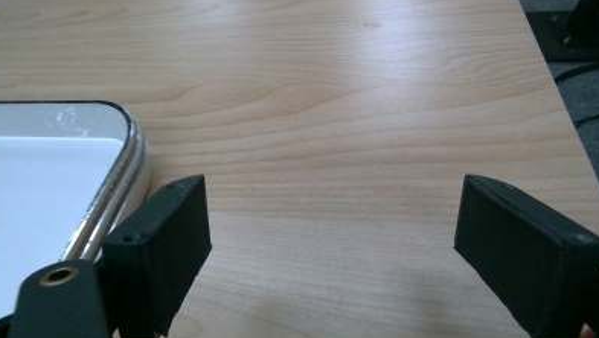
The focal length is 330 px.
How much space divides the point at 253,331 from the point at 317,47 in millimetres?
168

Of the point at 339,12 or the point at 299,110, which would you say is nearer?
the point at 299,110

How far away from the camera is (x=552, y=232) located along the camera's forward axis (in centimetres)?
6.1

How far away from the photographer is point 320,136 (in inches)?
6.59

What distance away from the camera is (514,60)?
182mm

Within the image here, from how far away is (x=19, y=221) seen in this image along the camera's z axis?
156 millimetres

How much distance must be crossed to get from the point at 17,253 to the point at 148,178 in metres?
0.063

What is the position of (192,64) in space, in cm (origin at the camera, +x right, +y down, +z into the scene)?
(-7.0, -6.8, 21.9)

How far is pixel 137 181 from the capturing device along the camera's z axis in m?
0.142

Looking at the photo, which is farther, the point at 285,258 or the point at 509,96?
the point at 509,96

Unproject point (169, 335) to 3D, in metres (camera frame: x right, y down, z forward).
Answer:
(-0.047, 0.061, 0.120)

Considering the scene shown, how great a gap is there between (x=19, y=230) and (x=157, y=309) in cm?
13.3

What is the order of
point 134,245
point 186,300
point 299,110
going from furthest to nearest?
point 299,110 > point 186,300 > point 134,245

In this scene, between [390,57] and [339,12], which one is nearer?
[390,57]

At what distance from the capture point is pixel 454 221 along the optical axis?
131 mm

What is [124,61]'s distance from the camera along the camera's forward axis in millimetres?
232

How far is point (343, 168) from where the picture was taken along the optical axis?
0.154m

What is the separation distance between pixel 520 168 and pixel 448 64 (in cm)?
7.6

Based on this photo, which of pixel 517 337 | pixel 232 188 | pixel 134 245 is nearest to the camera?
pixel 134 245

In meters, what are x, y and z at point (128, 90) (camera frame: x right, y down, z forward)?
(-0.108, -0.050, 0.211)

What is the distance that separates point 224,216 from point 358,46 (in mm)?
135

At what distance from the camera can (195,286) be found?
0.425ft

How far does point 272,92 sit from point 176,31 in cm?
11.1
